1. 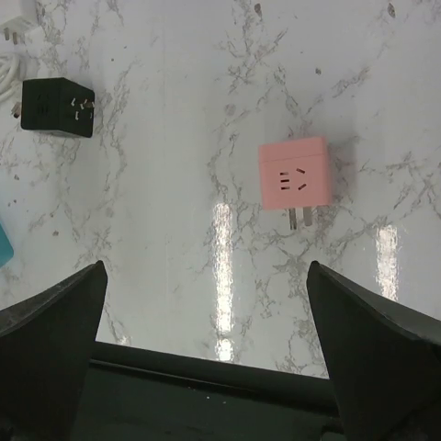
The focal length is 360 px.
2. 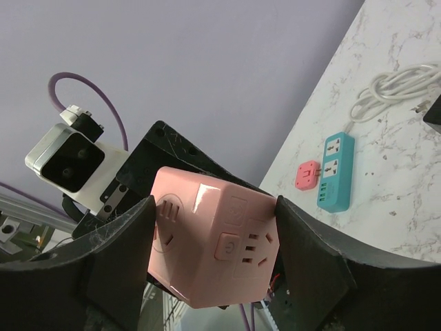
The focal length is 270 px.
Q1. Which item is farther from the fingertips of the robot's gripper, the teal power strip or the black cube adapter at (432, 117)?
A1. the teal power strip

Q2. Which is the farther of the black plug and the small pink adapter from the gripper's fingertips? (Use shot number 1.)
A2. the black plug

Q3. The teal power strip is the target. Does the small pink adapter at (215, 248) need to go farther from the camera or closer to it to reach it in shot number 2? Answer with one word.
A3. farther

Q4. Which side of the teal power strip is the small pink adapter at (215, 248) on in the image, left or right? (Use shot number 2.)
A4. left

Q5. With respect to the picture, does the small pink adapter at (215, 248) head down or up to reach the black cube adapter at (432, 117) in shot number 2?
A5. up

